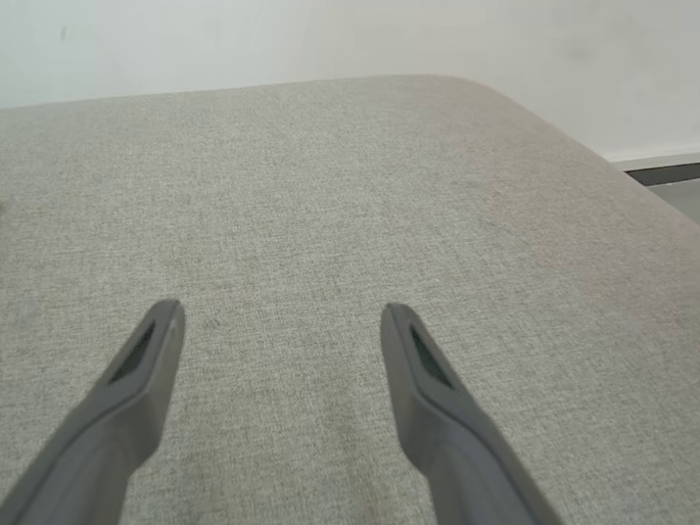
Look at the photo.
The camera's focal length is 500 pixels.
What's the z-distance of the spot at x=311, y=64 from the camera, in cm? 68.5 cm.
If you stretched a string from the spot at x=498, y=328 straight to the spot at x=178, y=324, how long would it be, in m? 0.149 m.
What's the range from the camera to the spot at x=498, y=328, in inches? 8.4 in.
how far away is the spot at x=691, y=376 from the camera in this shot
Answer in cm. 21.1 cm.
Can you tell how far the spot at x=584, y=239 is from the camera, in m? 0.272 m.
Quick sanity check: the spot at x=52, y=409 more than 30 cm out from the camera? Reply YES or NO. NO.
